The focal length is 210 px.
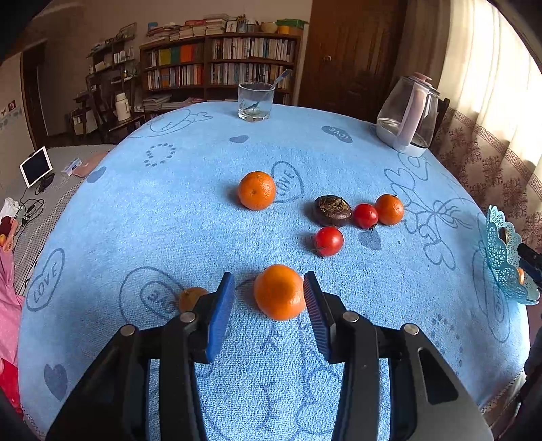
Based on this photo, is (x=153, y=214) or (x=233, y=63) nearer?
(x=153, y=214)

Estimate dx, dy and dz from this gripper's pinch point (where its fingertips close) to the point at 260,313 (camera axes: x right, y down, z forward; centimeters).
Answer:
(-0.6, 3.3, 1.6)

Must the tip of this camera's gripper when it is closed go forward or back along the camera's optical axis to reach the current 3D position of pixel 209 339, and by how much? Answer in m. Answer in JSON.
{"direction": "back", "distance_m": 0.065}

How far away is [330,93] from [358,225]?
6.331ft

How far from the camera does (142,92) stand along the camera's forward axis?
167.9 centimetres

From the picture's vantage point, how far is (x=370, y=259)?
0.626ft

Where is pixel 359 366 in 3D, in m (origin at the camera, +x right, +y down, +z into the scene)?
(0.027, 0.043, 0.048)

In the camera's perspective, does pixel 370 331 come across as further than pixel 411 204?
No

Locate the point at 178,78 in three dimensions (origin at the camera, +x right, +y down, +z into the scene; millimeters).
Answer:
(-915, -1466, 1586)

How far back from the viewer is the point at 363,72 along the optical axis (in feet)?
4.60

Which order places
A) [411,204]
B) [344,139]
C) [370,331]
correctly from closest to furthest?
[370,331] → [411,204] → [344,139]

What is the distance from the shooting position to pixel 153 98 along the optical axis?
1.71m

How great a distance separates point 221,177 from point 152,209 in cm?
9.2

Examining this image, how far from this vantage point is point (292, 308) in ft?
0.41

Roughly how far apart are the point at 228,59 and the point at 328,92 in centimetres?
97.6

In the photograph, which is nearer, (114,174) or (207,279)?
(207,279)

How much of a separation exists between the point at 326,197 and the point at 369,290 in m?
0.11

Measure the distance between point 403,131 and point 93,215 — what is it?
21.02 inches

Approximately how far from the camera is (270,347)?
0.421 ft

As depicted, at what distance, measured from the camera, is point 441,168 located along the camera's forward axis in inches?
15.16

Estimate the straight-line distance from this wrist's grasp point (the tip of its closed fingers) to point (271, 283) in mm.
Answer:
5

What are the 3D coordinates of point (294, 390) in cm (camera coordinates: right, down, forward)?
(1.7, 11.2, 10.7)

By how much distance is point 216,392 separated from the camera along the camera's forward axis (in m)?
0.10

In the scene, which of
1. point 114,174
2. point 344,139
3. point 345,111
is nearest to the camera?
point 114,174

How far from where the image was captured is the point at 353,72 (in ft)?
4.69

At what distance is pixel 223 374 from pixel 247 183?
0.17 metres

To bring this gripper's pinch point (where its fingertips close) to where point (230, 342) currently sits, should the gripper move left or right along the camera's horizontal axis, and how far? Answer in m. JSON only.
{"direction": "left", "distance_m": 0.027}
